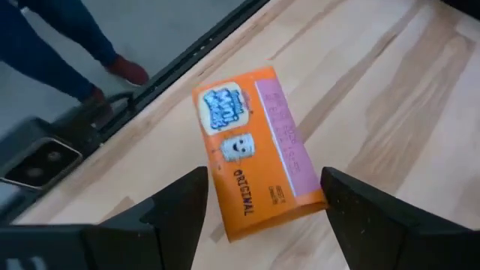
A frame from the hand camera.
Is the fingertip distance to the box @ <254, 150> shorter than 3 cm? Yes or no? Yes.
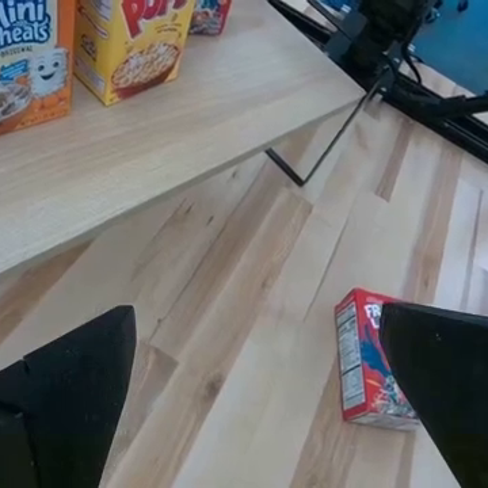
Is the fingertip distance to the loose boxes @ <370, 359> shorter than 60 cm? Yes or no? Yes.
